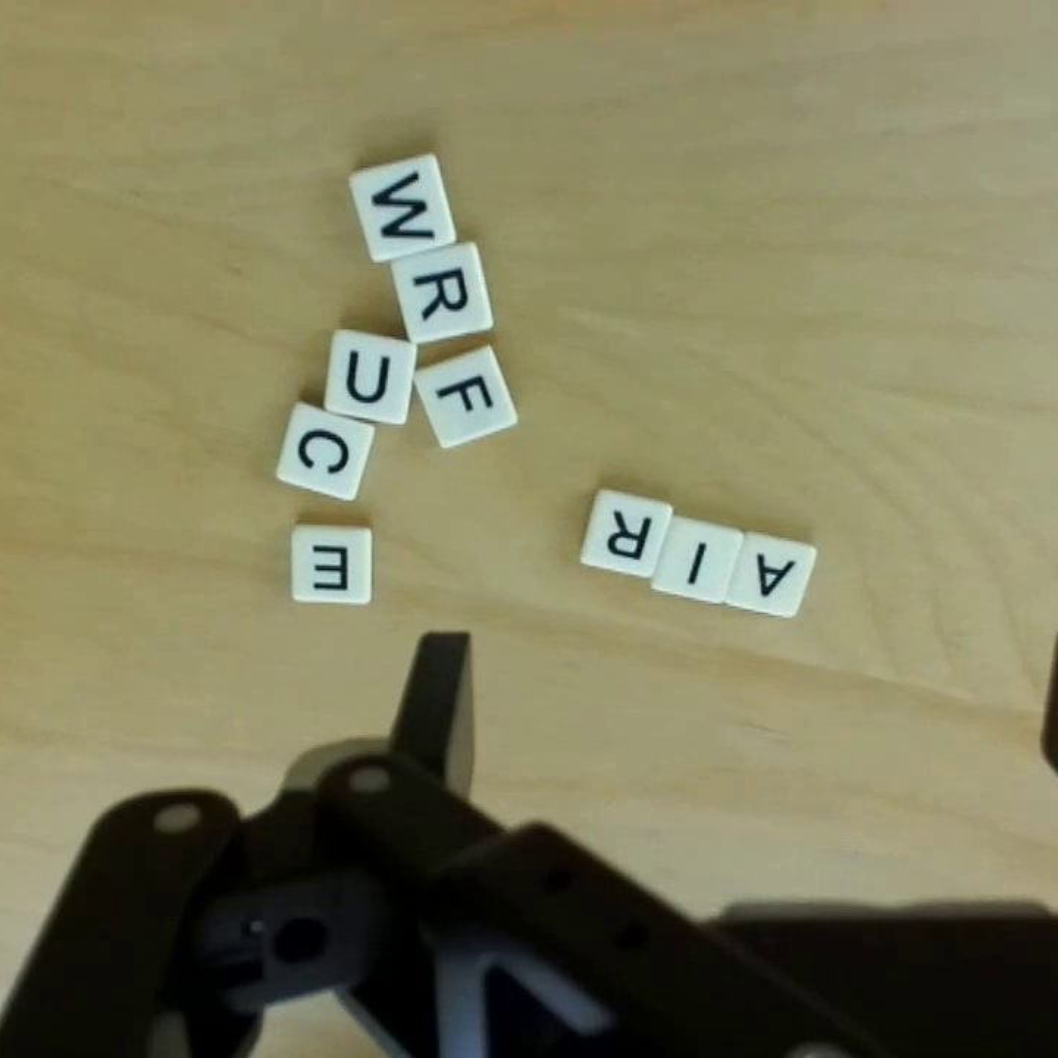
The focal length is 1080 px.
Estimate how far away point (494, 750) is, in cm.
27.9
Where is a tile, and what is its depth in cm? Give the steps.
Position in the image: (403, 210)
Endpoints: (391, 164), (414, 252)
Size in pixels = √((414 - 391)² + (252 - 164)²) = 91 px
Actual size ≈ 1.8 cm
Distance = focal length × actual size / size in pixels = 1080 × 1.8 / 91 = 21.4 cm
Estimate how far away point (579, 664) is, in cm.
27.2
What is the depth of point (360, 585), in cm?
25.8
